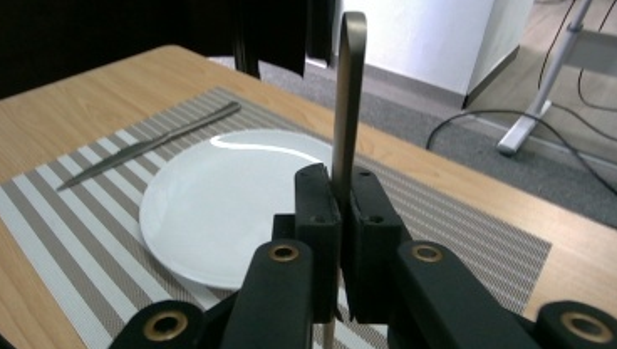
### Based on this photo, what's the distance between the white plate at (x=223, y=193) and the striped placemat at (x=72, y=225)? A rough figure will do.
approximately 137 millimetres

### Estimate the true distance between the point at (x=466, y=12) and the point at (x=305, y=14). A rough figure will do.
approximately 660 millimetres

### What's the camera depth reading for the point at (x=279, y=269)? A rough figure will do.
approximately 65 millimetres

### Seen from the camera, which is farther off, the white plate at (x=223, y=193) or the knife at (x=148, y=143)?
the knife

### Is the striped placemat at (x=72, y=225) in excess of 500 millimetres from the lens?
nope

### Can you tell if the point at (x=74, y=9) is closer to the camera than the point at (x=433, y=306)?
nope

